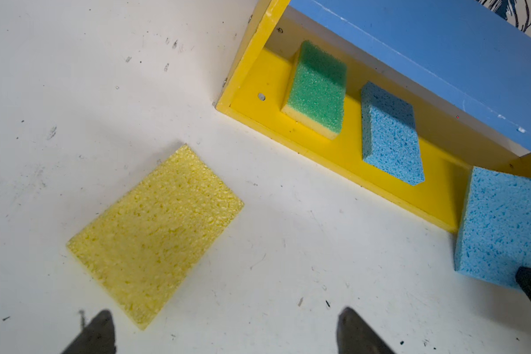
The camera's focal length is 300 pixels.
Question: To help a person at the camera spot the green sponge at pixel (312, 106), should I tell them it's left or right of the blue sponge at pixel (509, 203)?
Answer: left

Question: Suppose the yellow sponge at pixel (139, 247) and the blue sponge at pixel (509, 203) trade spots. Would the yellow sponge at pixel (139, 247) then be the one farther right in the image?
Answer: yes

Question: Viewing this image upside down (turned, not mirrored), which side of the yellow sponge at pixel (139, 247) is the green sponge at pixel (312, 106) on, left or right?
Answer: left

